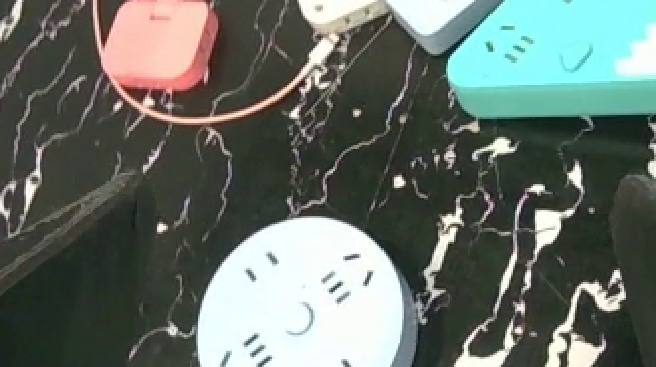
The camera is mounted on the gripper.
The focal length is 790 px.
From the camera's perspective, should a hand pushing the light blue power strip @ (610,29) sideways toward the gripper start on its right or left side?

right

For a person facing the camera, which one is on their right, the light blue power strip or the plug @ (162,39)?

the plug

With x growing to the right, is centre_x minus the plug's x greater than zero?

yes

